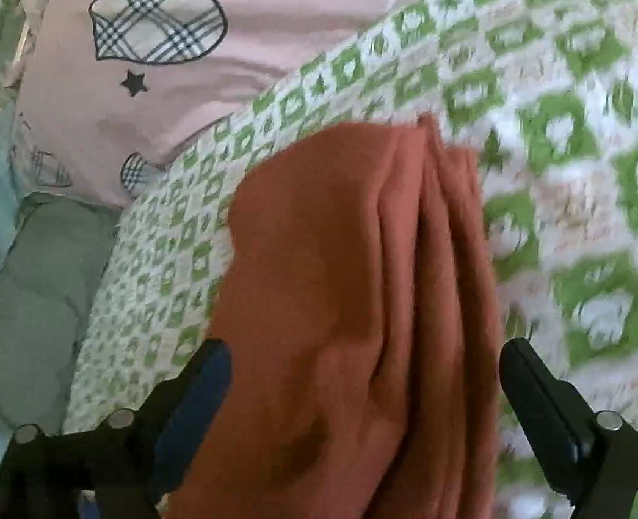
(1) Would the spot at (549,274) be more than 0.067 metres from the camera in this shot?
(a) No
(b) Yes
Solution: (b) Yes
